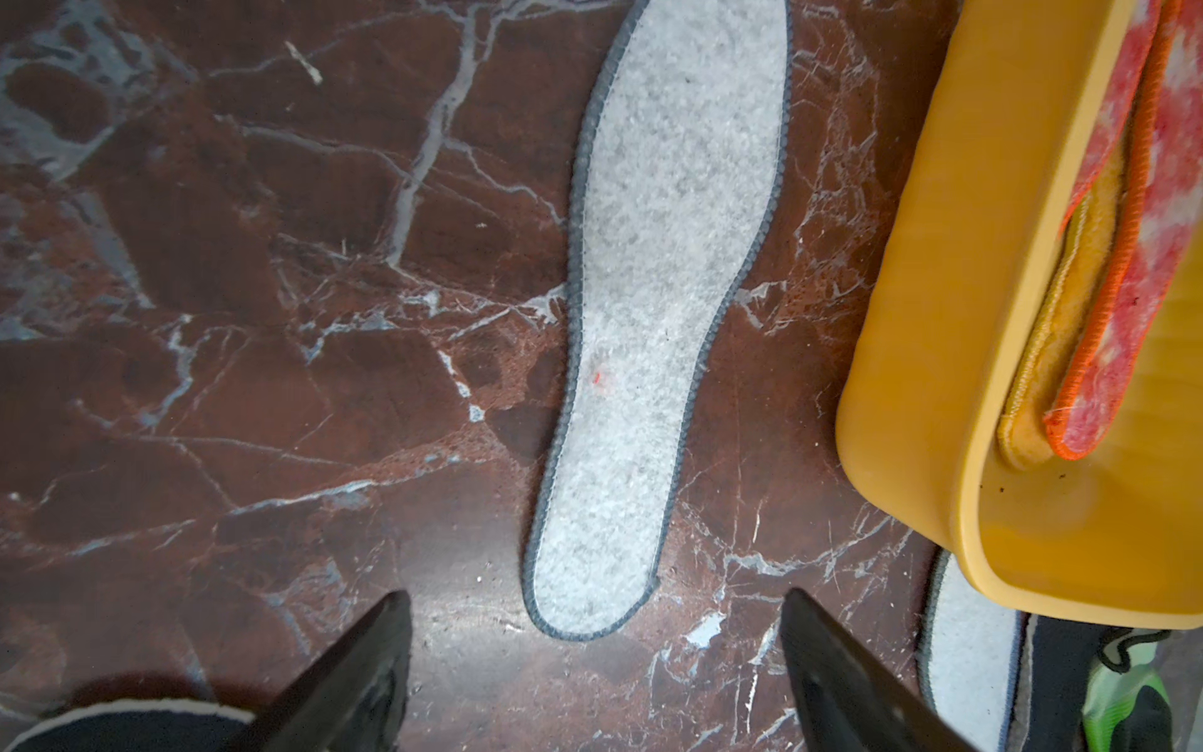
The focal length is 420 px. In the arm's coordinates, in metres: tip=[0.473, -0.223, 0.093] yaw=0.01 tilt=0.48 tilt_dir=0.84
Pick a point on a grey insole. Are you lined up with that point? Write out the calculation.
Grey insole: pixel (665, 293)
Going straight down, the gripper lands at: (540, 493)
Gap right in the image ≈ 0.050 m
Gap up in the image ≈ 0.071 m
Image right, in the arm's axes = (cos(yaw), sin(yaw)) = (cos(0.01), sin(0.01)) = (1.000, 0.010)
Image up, in the arm's axes = (-sin(yaw), cos(yaw)) = (-0.010, 1.000)
Move = gap right × image right + gap up × image up = 0.050 × (1.000, 0.010) + 0.071 × (-0.010, 1.000) = (0.049, 0.071) m
New position = tip + move = (0.473, -0.223) + (0.049, 0.071) = (0.522, -0.152) m
Distance to move = √(0.049² + 0.071²) = 0.086 m
Lined up (within 0.02 m)? 0.086 ≥ 0.02, so no
